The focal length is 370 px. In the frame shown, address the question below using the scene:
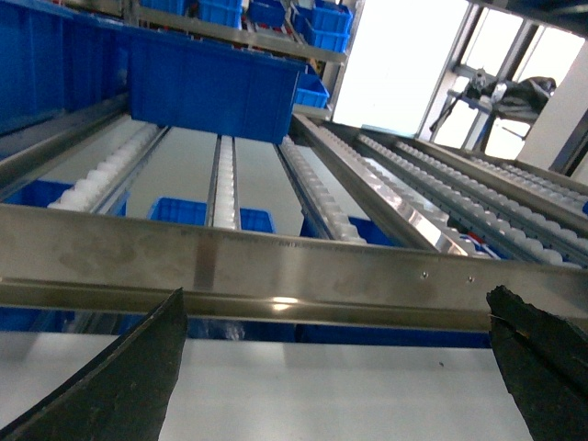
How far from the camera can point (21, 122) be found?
0.53m

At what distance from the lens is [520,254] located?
574mm

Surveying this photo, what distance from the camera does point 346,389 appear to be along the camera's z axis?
428 millimetres

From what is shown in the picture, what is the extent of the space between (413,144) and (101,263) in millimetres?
1227

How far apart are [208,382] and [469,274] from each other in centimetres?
29.9

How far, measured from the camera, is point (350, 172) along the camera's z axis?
0.65 meters

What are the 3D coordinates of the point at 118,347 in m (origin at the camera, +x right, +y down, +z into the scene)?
(-0.039, 0.025, 0.080)

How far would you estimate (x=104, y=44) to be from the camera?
2.354 ft

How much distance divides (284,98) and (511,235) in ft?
1.65

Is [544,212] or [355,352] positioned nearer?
[355,352]

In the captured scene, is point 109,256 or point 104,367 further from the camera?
point 109,256

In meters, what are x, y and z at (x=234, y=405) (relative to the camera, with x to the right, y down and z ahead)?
(-0.068, 0.180, 0.380)

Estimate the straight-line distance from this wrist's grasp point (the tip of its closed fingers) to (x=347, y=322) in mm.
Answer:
302

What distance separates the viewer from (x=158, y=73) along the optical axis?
0.71m

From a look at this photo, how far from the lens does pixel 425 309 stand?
0.40 meters

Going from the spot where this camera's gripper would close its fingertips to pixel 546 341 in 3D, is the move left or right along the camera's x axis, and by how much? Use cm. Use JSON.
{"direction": "right", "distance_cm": 4.3}

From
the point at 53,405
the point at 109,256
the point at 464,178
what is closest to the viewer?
the point at 53,405

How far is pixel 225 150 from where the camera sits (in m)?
0.69

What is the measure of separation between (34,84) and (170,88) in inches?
9.43

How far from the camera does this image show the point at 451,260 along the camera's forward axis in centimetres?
38.0

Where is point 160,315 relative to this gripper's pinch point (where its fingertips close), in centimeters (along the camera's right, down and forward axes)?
(-4.2, -0.2, -1.1)

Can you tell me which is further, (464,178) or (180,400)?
(464,178)

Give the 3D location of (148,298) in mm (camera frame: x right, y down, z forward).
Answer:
(-137, 61, 333)

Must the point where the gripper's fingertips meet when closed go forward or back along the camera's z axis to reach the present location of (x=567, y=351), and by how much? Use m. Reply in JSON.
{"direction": "back", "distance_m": 0.026}

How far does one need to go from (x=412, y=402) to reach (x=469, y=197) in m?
0.63

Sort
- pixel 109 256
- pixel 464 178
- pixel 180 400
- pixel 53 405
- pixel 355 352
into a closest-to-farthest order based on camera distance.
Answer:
1. pixel 53 405
2. pixel 109 256
3. pixel 180 400
4. pixel 355 352
5. pixel 464 178

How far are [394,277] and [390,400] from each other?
0.16 meters
